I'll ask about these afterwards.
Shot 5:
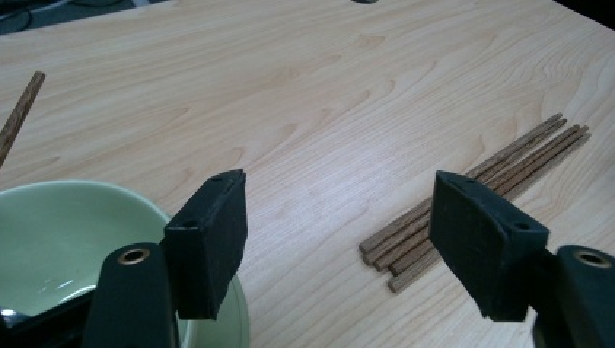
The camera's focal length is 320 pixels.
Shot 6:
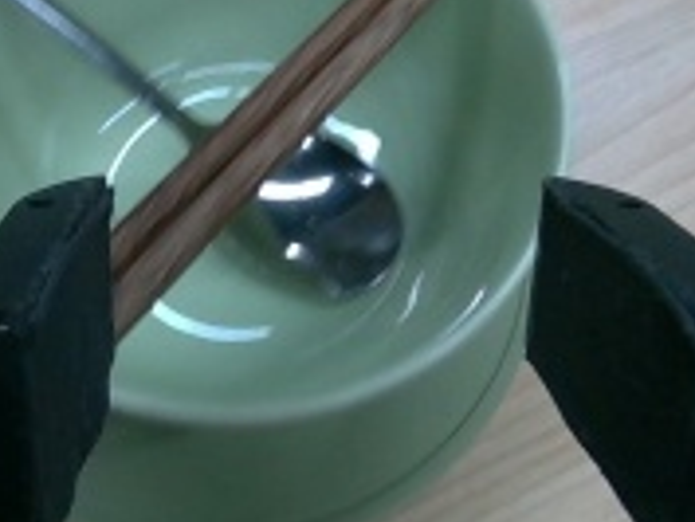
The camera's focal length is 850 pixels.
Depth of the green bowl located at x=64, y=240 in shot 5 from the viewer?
approx. 5.9 in

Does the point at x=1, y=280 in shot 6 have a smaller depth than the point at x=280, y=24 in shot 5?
yep

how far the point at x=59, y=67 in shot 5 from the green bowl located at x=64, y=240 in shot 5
approx. 8.2 in

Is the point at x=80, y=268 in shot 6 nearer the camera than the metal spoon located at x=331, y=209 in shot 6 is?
yep

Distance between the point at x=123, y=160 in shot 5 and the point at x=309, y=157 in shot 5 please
approx. 5.4 in

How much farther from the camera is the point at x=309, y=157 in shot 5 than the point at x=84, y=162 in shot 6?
1.9 in

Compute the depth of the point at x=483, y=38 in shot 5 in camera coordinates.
approx. 14.7 in

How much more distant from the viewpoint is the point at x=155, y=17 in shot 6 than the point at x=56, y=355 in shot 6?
approx. 4.6 in

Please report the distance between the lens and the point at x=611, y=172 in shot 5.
approx. 10.6 in

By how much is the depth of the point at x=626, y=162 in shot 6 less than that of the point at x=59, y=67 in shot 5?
1.8 in

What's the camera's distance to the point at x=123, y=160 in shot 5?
approx. 9.0 in

